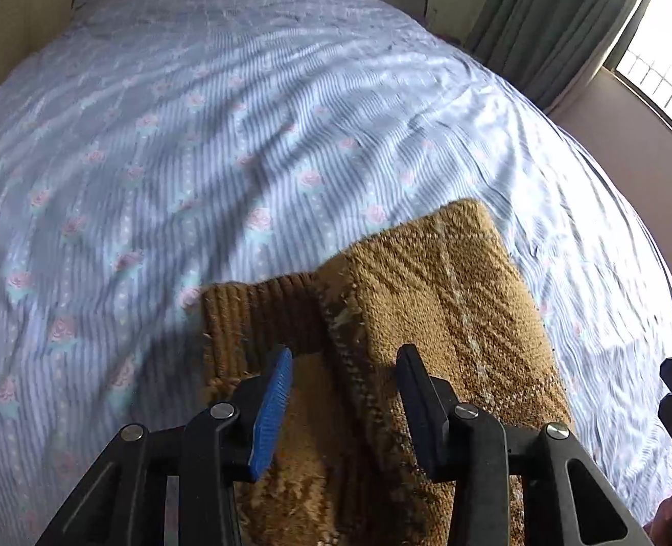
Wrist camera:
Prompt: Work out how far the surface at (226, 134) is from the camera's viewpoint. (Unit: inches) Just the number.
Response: 10.5

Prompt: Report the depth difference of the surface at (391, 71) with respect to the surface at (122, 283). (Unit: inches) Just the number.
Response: 12.5

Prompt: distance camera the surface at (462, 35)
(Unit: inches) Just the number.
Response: 67.4

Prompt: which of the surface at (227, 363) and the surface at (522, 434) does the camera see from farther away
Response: surface at (227, 363)

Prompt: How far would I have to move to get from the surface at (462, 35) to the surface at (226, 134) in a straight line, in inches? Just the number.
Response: 95.9

